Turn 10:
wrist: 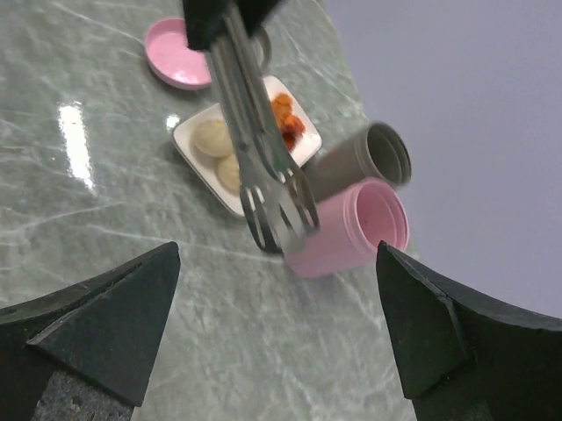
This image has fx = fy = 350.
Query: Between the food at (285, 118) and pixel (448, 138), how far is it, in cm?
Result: About 33.9 centimeters, straight-line.
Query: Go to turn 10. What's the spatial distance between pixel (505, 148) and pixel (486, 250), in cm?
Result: About 18.8 centimeters.
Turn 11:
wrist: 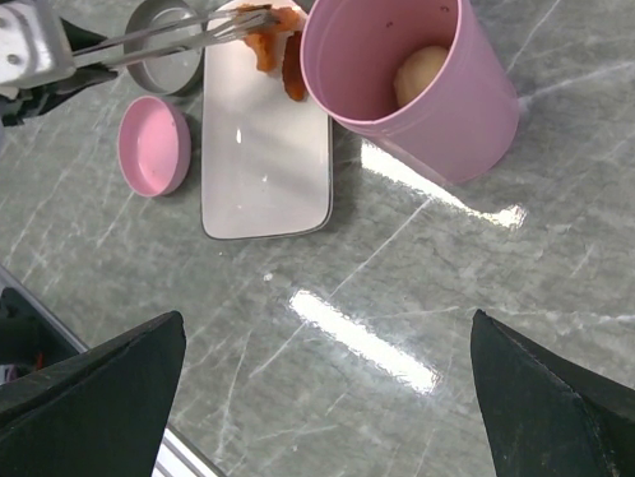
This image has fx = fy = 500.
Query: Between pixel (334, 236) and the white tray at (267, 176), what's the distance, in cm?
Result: 9.7 centimeters
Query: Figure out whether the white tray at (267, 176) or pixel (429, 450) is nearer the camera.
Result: Pixel (429, 450) is nearer the lens.
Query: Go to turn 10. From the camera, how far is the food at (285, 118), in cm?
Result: 54.5 centimeters or so.
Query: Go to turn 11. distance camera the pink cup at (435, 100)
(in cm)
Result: Close to 28.0 centimeters.
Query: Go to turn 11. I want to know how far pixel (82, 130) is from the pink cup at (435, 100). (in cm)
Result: About 57.8 centimeters, straight-line.
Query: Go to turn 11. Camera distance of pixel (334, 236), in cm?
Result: 47.2 centimeters, roughly.
